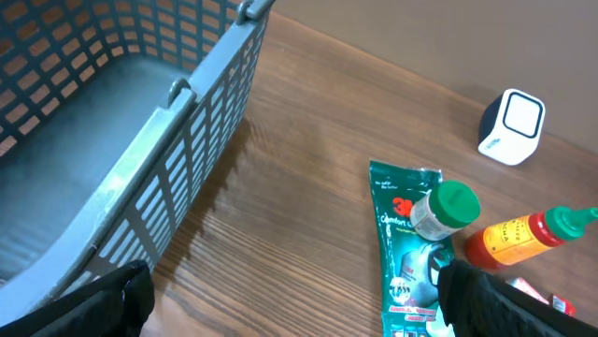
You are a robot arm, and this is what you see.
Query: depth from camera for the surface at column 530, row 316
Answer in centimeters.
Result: Roughly 6.3 centimeters from the viewpoint.
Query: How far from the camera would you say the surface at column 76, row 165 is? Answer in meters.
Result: The depth is 0.401 meters.
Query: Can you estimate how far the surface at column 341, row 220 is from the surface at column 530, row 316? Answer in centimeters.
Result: Roughly 41.3 centimeters.
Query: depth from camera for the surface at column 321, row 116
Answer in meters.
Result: Its depth is about 0.573 meters.
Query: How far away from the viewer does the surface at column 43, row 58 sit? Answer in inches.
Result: 14.9 inches, roughly.
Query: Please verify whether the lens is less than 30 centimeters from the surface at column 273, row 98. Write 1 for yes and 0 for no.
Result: 0
